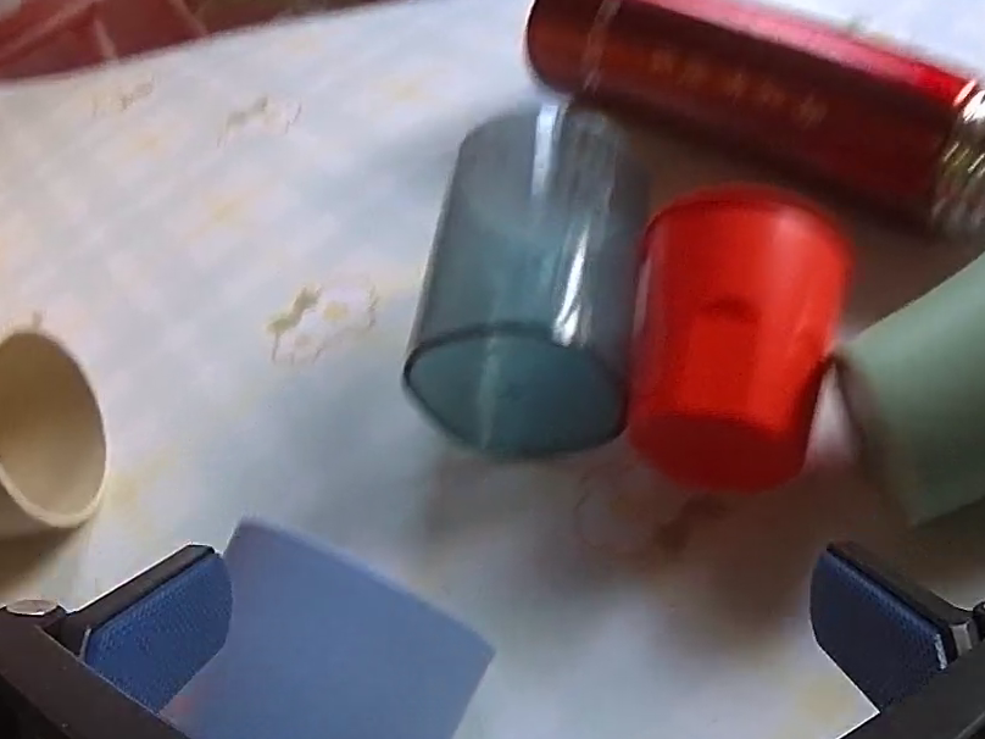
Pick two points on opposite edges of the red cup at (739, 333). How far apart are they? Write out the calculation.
Physical size ≈ 8.5 cm
Edge pixels: (725, 490), (754, 186)
Apparent size = sqrt((754 - 725)^2 + (490 - 186)^2) = 305 px
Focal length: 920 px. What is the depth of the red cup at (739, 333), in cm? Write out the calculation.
Depth = focal length * physical size / apparent size = 920 * 8.5 / 305 = 25.6 cm
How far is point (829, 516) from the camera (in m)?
0.249
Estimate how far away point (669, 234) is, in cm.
26.0
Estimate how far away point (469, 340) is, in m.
0.246
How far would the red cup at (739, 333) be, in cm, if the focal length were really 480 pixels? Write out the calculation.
Depth = focal length * physical size / apparent size = 480 * 8.5 / 305 = 13.4 cm
